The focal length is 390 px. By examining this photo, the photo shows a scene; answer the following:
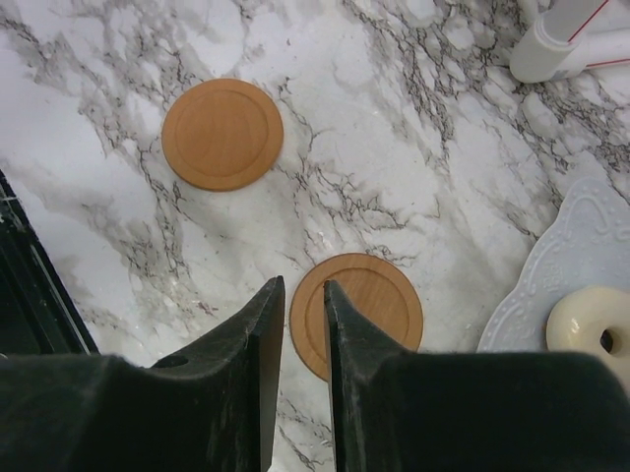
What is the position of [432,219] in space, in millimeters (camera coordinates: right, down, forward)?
(83, -14, 280)

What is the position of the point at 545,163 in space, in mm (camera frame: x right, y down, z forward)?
(173, -57, 290)

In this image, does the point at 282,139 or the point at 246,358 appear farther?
the point at 282,139

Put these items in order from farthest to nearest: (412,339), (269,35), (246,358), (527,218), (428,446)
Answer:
(269,35) → (527,218) → (412,339) → (246,358) → (428,446)

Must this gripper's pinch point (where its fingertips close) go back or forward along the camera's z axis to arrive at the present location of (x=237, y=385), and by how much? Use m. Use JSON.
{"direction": "back", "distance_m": 0.070}

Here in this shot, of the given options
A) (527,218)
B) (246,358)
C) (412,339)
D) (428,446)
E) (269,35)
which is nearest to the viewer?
(428,446)

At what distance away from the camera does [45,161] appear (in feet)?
0.943

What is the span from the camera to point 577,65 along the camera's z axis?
0.281 m

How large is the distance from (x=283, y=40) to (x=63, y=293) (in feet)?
0.829

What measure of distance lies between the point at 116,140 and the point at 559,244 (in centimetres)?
33.1

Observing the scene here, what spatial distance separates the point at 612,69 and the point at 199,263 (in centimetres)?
35.7

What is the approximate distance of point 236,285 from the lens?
0.270 metres

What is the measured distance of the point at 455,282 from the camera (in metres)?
0.271

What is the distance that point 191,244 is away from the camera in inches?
10.85

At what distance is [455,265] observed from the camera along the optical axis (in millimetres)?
274

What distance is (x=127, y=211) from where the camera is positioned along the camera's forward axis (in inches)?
11.02

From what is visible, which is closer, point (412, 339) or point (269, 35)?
point (412, 339)

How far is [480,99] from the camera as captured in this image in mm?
300

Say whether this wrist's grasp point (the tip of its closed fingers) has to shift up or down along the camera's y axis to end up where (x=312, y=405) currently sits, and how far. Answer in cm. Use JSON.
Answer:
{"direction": "down", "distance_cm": 9.1}

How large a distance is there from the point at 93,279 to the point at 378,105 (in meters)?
0.246

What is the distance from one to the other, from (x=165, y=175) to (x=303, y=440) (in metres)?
0.209

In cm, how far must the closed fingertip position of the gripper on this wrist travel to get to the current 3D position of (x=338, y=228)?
13.4

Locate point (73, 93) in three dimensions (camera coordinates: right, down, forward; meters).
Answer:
(-0.192, -0.114, 0.299)

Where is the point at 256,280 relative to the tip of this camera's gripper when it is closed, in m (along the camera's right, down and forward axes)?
(-0.037, 0.010, 0.122)

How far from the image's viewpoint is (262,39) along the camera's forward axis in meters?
0.310

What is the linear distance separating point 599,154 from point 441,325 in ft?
0.599

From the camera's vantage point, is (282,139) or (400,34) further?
(400,34)
